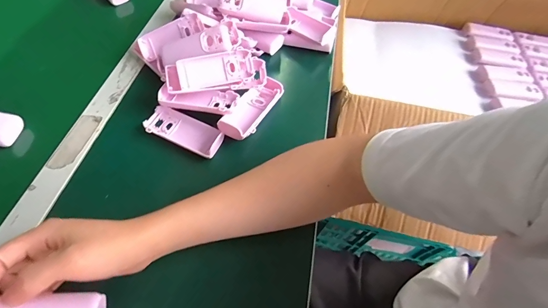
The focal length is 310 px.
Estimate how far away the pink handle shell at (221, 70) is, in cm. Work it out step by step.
Opposite edges: (165, 77), (265, 65)
True size ≈ 14.4 cm
Size in the image = √((265 − 165)² + (77 − 65)²) = 101 px
Distance = focal length × true size ÷ size in the image = 310 × 14.4 ÷ 101 = 44.2 cm
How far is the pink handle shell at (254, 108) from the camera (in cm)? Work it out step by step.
Opposite edges: (276, 79), (227, 136)
True size ≈ 10.4 cm
Size in the image = √((276 − 227)² + (136 − 79)²) = 75 px
Distance = focal length × true size ÷ size in the image = 310 × 10.4 ÷ 75 = 43.0 cm
